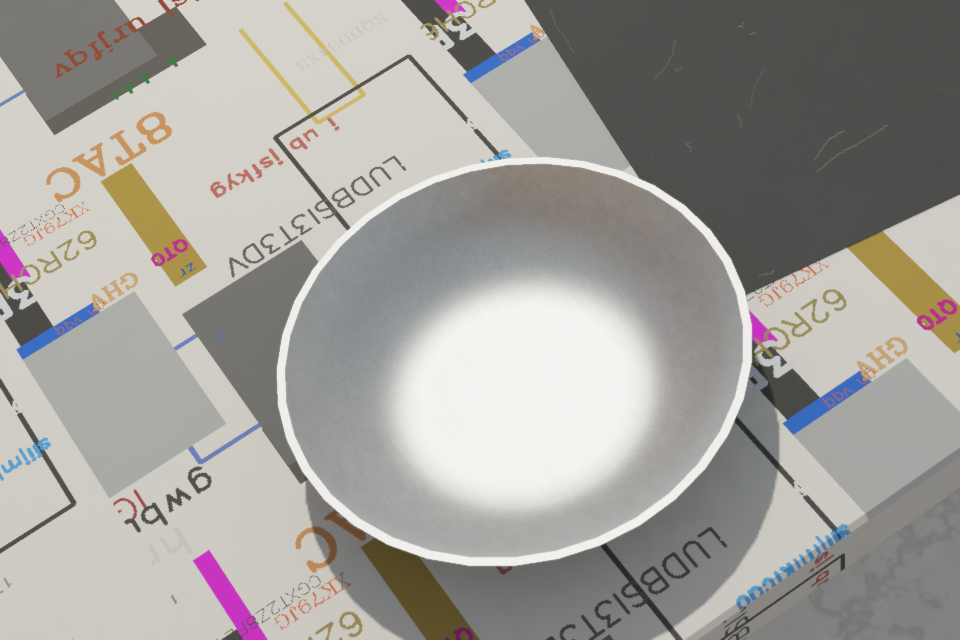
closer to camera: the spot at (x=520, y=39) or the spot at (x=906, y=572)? the spot at (x=520, y=39)
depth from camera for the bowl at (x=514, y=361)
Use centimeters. 74.2 centimeters
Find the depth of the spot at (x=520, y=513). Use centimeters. 70.4 centimeters
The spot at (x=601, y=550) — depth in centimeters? 69.7 centimeters
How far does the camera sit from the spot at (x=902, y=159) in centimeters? 76.8 centimeters
